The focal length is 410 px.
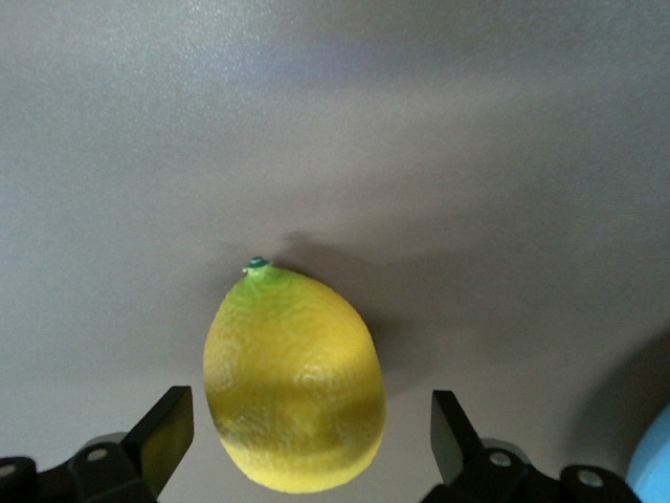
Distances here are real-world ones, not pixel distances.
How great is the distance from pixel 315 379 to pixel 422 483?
0.484ft

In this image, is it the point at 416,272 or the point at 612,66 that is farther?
the point at 416,272

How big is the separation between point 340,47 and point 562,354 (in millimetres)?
151

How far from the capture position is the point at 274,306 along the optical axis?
0.421ft

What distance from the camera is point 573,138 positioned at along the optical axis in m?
0.130

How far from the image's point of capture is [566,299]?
0.522 ft

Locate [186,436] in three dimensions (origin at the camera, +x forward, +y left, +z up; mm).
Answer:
(146, 55, -65)

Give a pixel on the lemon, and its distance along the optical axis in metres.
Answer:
[292, 384], 0.120 metres

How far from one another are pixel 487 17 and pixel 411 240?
2.92 inches

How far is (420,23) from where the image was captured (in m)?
0.117

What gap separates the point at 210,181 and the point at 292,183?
3.0 cm

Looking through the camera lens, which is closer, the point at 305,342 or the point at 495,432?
the point at 305,342

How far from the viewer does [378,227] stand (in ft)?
0.494

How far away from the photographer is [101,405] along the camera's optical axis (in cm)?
21.4

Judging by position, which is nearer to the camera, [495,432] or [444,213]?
[444,213]

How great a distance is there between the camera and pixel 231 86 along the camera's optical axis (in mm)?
130

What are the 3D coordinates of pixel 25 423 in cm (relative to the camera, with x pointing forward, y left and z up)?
(22.7, 17.6, -9.5)

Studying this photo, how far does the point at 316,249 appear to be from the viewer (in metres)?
0.157
